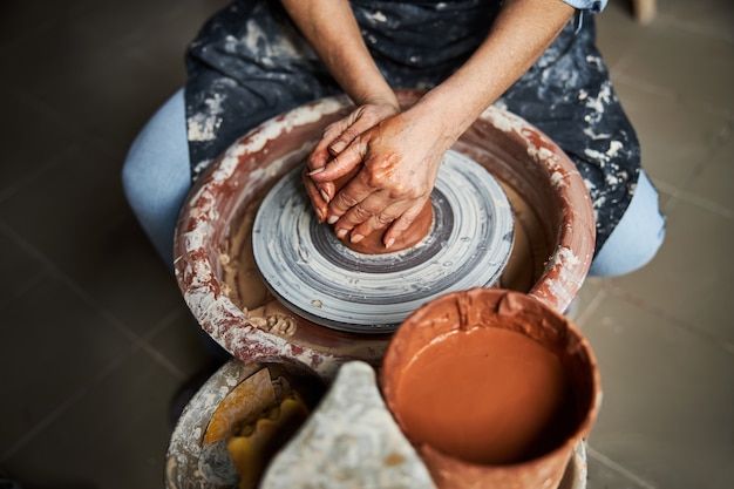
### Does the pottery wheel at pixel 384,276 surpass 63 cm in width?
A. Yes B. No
B

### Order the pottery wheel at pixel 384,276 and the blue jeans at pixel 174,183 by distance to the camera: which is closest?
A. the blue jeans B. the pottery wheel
B

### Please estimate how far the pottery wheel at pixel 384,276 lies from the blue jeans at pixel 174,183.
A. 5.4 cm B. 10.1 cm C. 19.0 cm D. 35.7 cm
D

